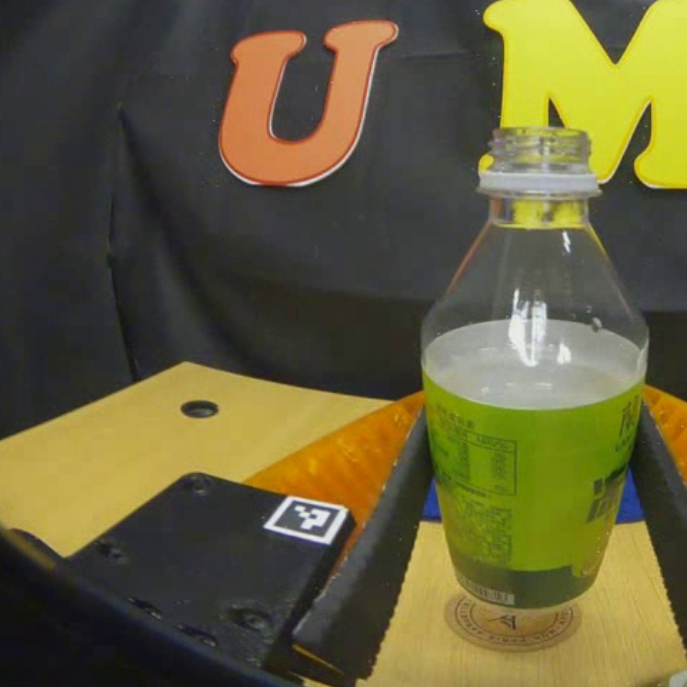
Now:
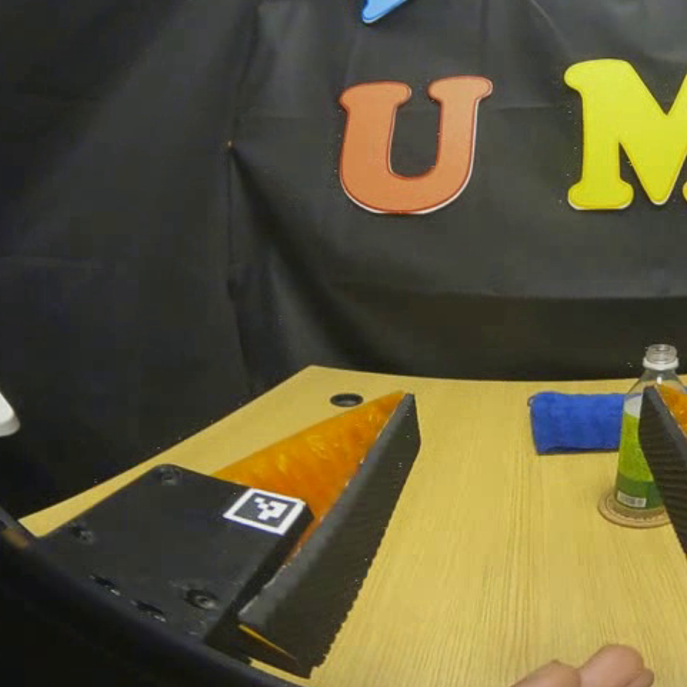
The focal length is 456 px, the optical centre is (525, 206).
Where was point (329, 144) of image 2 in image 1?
[213, 104]
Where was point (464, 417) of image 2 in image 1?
hidden
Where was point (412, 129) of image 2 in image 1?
[300, 83]
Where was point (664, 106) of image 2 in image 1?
[613, 53]
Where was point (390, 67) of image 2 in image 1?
[289, 15]
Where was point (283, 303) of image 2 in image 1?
[166, 287]
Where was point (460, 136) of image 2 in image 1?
[353, 90]
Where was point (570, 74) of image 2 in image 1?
[491, 13]
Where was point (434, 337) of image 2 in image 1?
[314, 342]
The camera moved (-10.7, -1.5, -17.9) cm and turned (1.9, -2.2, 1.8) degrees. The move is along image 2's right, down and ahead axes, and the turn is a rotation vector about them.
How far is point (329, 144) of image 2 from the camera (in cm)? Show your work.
Match in image 1: (213, 104)
Lens distortion: too large to triangulate
Depth by eye ≈ 78.3 cm
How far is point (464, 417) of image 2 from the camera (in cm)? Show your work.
Match in image 1: hidden, so can't triangulate
Depth by eye ≈ 54.1 cm
